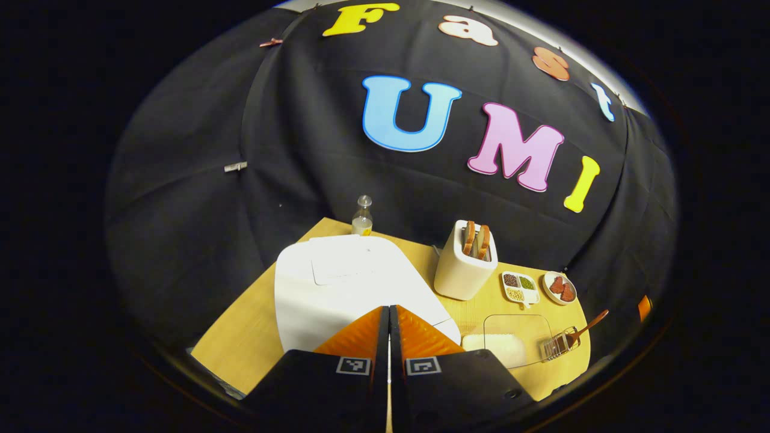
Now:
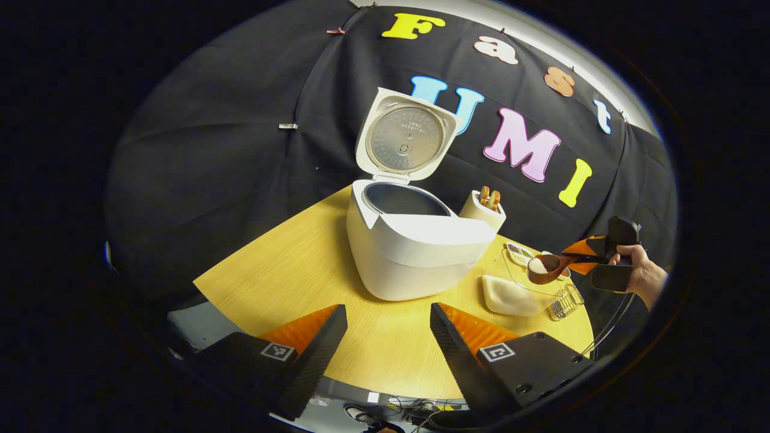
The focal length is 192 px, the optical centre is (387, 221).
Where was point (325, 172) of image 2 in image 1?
[291, 207]
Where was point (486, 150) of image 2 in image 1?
[471, 162]
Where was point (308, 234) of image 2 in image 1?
[266, 314]
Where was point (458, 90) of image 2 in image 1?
[426, 87]
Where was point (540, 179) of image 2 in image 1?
[541, 188]
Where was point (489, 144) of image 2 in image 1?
[475, 153]
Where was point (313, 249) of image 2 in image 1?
[272, 334]
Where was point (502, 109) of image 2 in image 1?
[486, 105]
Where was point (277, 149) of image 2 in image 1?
[231, 193]
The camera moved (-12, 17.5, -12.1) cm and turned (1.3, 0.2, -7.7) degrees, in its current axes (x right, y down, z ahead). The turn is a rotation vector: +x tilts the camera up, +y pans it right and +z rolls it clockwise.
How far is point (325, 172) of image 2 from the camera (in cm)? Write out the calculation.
Same point in image 1: (291, 207)
Lens distortion: too large to triangulate
Estimated depth ≈ 88.6 cm
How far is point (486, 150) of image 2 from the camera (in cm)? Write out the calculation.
Same point in image 1: (471, 162)
Lens distortion: too large to triangulate
Estimated depth ≈ 70.2 cm
